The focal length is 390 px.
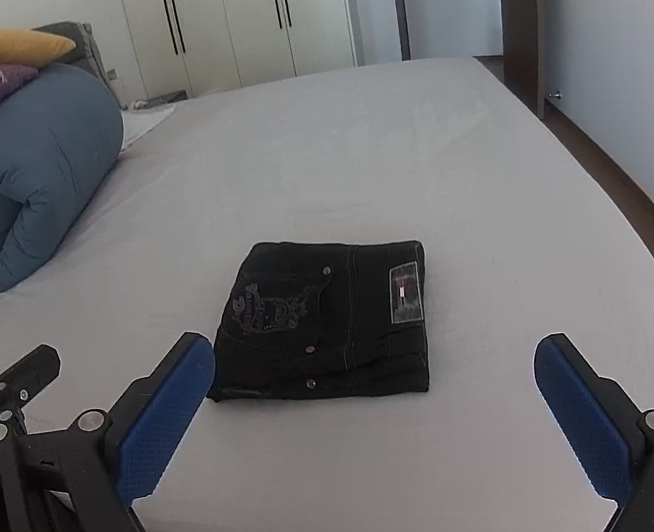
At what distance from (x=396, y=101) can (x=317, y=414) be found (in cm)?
101.7

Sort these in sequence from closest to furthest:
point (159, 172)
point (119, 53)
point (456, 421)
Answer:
point (456, 421)
point (159, 172)
point (119, 53)

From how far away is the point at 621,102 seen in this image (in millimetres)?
1287

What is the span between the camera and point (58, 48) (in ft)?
3.03

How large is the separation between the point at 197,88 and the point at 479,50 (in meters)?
2.64

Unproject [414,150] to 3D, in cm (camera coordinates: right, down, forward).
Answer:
(19.9, -26.5, 86.0)

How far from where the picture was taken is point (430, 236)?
617mm

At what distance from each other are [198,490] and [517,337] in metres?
0.41

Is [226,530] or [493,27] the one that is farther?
[493,27]

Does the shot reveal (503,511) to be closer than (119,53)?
Yes

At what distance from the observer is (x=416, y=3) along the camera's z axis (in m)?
2.99

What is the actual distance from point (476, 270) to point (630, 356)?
0.25m

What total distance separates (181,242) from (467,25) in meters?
3.56

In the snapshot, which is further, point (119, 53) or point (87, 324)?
point (119, 53)

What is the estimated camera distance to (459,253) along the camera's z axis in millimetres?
571

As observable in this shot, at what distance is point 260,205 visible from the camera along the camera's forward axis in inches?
31.83

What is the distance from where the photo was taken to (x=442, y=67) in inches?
54.76

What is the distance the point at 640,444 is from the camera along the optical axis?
0.06 metres

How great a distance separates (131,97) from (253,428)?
2993mm

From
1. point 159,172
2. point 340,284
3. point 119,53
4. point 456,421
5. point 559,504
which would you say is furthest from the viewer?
point 119,53

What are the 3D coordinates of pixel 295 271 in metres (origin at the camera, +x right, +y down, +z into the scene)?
(-0.046, 0.008, 0.576)

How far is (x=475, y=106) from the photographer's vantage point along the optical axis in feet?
3.29

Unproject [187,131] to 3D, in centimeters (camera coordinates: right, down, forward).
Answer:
(-54.9, -49.9, 139.2)
